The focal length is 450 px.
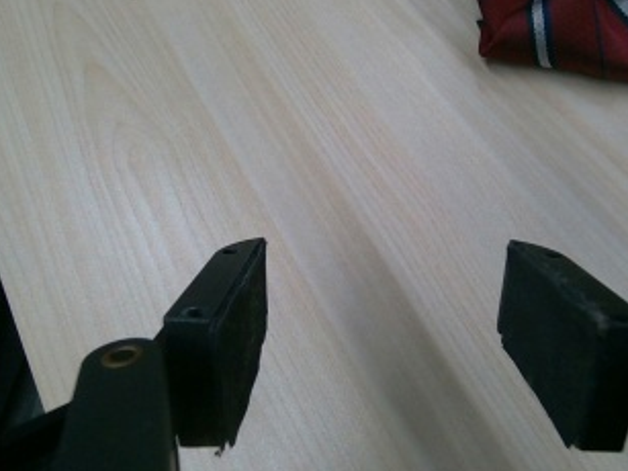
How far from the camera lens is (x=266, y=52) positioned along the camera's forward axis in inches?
7.60

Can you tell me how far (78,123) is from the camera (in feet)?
0.66

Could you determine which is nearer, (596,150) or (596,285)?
(596,285)

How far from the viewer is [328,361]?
154mm

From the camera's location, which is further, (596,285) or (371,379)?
(371,379)

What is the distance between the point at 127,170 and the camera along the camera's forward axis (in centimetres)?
18.9

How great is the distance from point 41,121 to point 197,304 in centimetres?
17.5

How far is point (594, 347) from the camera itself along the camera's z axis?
6.7cm

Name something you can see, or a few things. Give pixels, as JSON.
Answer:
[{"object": "red striped tie", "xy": [612, 25]}]

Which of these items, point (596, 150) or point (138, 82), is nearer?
point (596, 150)

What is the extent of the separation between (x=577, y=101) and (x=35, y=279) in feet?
0.73

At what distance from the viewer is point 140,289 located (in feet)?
0.57

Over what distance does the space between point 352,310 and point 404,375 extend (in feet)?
0.09

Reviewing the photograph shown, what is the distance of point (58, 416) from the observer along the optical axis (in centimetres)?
6.6

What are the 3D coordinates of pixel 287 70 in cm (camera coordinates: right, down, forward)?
(-1.1, -7.0, 18.9)

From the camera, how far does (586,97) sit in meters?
0.16

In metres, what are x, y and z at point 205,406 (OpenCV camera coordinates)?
(-0.017, 0.027, 0.072)

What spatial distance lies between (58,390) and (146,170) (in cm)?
8.9
